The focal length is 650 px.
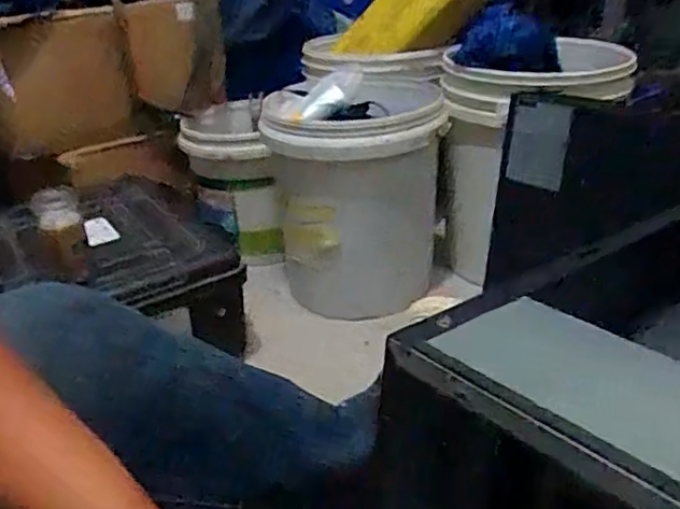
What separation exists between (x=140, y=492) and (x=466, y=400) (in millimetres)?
156

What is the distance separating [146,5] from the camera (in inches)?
46.10

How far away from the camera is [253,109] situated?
128.3 cm

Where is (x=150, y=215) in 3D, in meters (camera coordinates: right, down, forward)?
(-0.300, -0.062, 1.030)

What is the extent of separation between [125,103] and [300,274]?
47.9 centimetres

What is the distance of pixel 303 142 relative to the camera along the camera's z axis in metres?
0.927

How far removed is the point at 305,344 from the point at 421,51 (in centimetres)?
54.9

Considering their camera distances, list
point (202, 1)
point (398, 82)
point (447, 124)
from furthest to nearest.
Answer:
point (202, 1), point (398, 82), point (447, 124)

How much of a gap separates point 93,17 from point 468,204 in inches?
29.60

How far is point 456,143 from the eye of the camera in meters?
1.068

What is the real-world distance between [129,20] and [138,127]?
0.189 m

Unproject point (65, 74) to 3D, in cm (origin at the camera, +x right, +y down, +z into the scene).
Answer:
(-50.7, -33.2, 120.0)

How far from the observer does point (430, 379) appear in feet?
0.894

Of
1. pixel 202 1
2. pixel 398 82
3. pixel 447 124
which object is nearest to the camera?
pixel 447 124

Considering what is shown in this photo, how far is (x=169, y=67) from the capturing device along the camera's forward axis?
1.213 meters

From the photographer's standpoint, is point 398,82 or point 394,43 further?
point 394,43

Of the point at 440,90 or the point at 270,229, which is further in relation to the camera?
the point at 270,229

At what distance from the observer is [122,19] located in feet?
3.876

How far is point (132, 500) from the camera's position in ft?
0.970

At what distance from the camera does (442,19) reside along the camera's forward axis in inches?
46.89

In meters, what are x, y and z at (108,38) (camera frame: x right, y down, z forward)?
(-0.422, -0.394, 1.185)

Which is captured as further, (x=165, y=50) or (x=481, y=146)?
(x=165, y=50)

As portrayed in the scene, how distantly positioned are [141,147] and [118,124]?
0.198 ft
